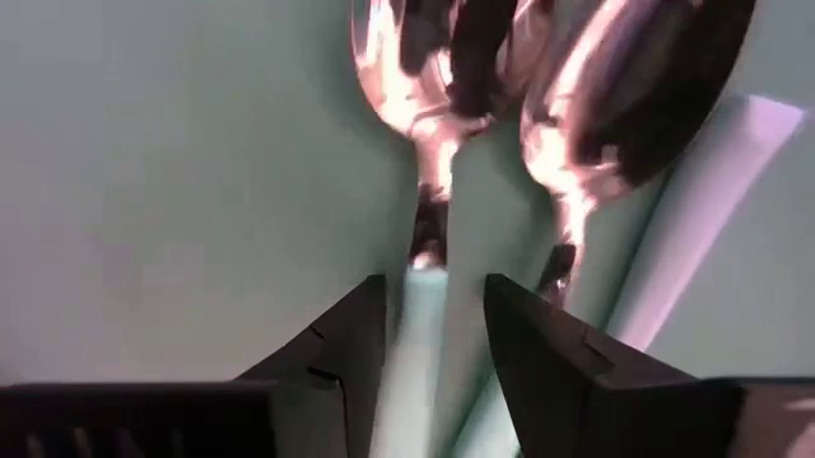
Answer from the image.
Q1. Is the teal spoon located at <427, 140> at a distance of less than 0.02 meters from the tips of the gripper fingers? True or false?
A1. False.

